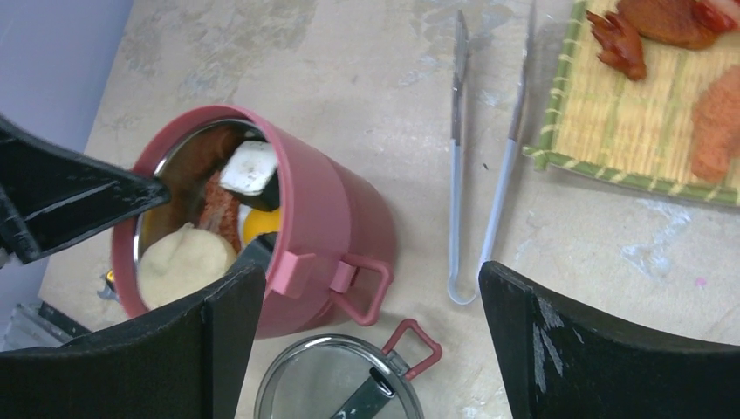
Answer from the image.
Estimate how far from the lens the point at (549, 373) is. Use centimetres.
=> 9.0 centimetres
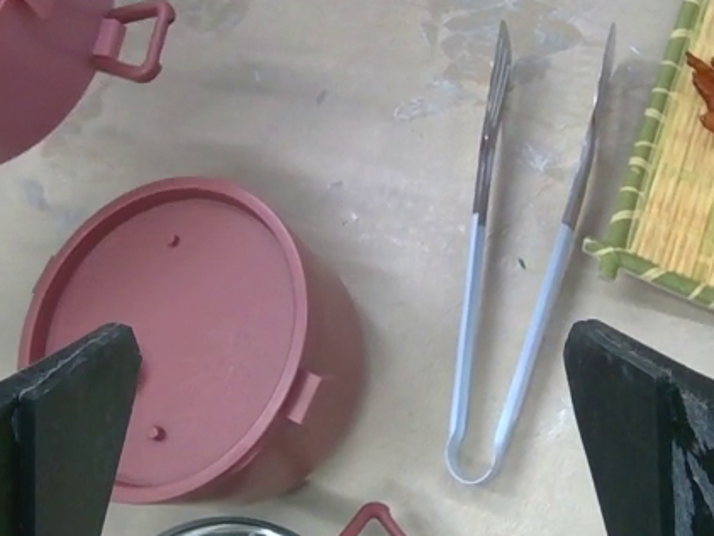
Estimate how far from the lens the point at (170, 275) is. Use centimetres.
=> 34.2 centimetres
